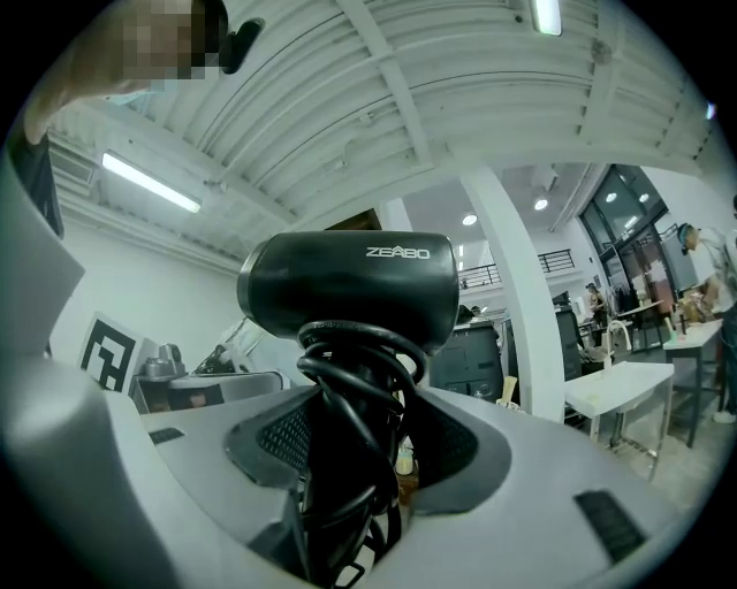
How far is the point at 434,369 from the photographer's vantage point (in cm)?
120.1

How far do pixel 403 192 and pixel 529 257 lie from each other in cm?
122.1

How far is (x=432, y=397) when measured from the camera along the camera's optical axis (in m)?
0.084

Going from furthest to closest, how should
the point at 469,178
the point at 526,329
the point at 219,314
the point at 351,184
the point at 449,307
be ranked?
the point at 219,314 → the point at 351,184 → the point at 469,178 → the point at 526,329 → the point at 449,307

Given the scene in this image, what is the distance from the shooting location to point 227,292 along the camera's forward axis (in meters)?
2.313

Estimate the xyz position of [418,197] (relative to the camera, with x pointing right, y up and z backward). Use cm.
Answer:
(140.6, 289.0, -442.0)

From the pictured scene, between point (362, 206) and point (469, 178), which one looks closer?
point (469, 178)

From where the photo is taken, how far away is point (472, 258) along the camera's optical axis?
19.845 feet

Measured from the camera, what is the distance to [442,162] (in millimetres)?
1232

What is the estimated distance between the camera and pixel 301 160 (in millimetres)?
1290

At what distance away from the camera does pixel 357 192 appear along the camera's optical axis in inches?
60.00

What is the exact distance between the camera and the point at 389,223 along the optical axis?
61.41 inches

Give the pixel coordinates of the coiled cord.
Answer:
(352, 403)

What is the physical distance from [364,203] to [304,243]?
5.844ft

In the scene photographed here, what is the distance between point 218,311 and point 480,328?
10.666 ft

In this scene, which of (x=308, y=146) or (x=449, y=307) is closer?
(x=449, y=307)

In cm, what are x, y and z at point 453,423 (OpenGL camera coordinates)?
(3.9, -5.8, -6.5)

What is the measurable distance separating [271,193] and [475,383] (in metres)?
2.592
